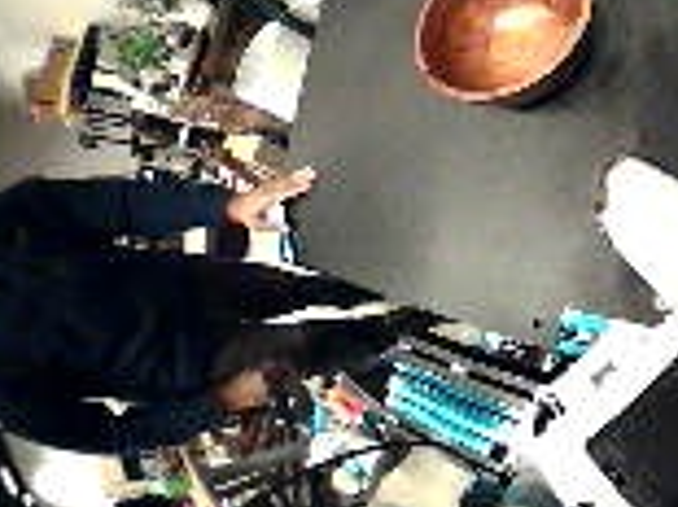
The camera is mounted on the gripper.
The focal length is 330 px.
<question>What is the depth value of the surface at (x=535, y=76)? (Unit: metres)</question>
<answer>0.21 metres</answer>
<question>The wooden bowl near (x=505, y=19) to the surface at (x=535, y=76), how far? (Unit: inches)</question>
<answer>6 inches</answer>
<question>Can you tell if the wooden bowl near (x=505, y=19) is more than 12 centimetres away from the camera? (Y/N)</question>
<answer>Y</answer>
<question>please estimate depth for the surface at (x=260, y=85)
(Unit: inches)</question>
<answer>42 inches</answer>
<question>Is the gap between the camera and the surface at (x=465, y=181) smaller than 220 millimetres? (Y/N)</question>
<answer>N</answer>
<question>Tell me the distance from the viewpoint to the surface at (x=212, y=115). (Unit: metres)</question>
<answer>1.54 metres</answer>
